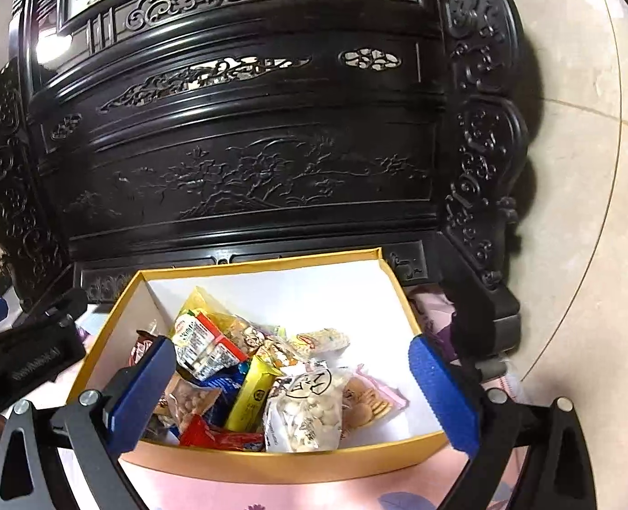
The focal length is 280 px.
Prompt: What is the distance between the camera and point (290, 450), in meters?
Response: About 0.17 m

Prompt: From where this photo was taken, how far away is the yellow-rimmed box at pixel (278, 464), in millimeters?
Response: About 152 mm

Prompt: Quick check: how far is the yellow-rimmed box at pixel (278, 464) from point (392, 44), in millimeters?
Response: About 423 mm

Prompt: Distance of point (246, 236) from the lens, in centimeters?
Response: About 38 cm

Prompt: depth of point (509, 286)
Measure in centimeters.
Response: About 32 cm

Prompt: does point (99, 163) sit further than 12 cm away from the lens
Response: Yes

